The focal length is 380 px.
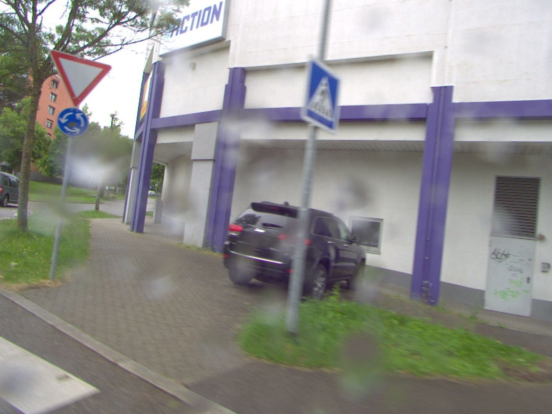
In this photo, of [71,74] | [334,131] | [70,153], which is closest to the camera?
[334,131]

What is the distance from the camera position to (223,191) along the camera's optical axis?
1316 centimetres

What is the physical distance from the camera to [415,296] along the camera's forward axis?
9887mm

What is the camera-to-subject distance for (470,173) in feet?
38.0

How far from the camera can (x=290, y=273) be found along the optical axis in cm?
656

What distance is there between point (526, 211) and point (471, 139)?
115 inches

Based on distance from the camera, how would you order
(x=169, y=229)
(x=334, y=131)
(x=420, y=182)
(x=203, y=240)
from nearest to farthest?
(x=334, y=131), (x=420, y=182), (x=203, y=240), (x=169, y=229)

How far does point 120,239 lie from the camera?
1296cm

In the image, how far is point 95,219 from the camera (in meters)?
21.0

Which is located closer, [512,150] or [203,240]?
[512,150]

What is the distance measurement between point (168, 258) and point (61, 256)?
2.96 m

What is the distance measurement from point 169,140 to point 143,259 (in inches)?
308

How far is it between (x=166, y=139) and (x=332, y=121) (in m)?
12.6

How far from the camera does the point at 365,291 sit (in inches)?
394

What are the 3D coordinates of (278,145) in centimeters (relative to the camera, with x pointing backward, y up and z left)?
(-1427, 219, -10)

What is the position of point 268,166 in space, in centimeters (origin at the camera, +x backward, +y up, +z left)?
(-1503, 151, 28)

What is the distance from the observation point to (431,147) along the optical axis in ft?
33.1

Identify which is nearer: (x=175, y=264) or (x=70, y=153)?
(x=175, y=264)

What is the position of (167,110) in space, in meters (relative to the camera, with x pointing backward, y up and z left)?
(-16.39, 3.87, 4.52)

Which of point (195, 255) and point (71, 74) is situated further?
point (195, 255)

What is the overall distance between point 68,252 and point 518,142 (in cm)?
1078

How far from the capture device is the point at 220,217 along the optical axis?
1315cm

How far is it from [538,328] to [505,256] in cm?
242
